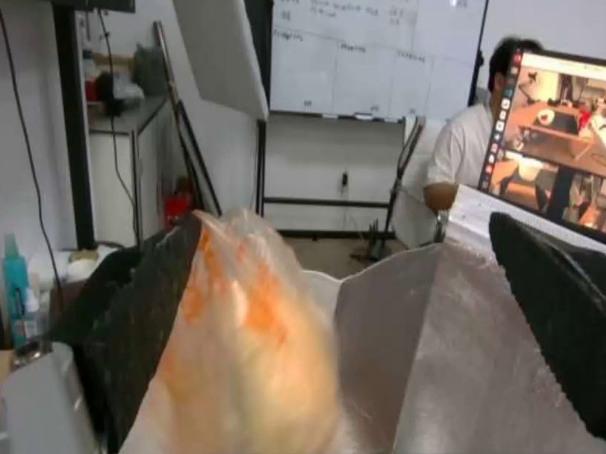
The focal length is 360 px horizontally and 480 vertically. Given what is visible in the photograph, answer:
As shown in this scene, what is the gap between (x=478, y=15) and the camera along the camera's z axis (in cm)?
279.6

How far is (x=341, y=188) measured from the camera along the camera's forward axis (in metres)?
3.120

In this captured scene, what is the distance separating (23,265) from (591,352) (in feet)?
3.478

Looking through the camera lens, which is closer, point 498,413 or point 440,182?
point 498,413

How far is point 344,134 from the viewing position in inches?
117.38

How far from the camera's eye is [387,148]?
121.76 inches

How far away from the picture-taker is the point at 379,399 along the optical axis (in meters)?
0.352

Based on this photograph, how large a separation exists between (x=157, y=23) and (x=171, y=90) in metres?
0.349

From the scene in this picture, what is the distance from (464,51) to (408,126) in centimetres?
119.4

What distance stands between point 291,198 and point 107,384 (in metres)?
2.990

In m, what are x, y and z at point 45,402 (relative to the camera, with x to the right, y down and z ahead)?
(-0.045, 0.023, 0.065)

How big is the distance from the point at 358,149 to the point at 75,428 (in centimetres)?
307.4

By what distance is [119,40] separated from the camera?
8.165ft

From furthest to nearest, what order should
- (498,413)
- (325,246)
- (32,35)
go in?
(325,246) > (32,35) > (498,413)

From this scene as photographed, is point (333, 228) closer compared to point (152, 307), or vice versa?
point (152, 307)

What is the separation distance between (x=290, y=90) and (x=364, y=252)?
1.186m

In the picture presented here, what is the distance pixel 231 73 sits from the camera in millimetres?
1573

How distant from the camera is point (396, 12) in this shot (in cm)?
264.9

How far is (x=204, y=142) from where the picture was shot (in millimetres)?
2803

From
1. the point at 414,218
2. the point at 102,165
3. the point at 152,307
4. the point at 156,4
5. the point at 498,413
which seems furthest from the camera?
the point at 156,4

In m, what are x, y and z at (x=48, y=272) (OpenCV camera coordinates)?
(-0.675, 0.091, 0.988)

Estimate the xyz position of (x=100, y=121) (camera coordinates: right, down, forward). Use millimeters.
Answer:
(-884, -350, 1615)

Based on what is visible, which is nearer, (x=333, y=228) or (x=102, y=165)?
(x=102, y=165)
